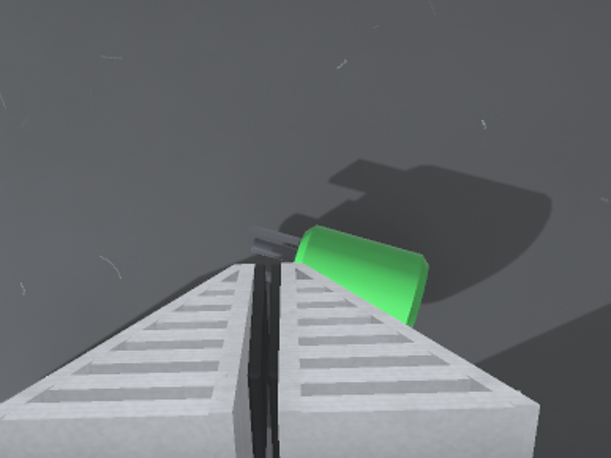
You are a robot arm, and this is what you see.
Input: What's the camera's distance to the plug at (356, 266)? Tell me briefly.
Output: Maybe 19.6 cm.
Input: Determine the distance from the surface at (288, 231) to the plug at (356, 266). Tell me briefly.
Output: 3.5 cm or so.
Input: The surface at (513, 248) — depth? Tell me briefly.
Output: Close to 21.4 cm.
